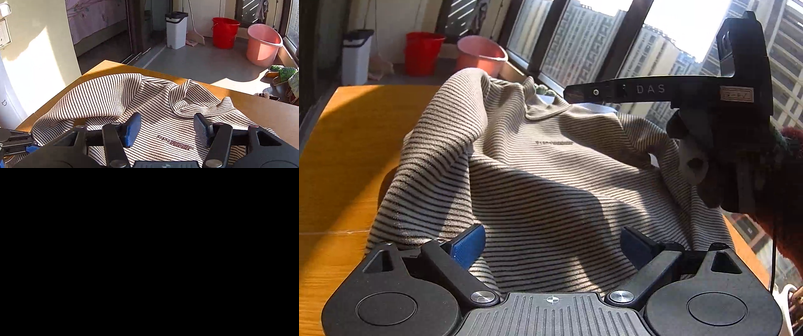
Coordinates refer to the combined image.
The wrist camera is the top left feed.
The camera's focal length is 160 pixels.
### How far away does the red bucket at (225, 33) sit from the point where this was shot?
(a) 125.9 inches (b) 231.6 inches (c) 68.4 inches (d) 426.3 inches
c

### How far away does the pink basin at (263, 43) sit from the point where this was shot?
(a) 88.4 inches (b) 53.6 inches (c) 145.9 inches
b

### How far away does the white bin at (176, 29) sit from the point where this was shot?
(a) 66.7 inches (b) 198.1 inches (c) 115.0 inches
a

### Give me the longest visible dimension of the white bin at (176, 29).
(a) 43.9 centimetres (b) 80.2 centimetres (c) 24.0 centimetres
a

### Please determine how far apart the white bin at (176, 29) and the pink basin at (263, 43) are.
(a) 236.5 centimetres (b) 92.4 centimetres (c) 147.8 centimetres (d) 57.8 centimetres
b

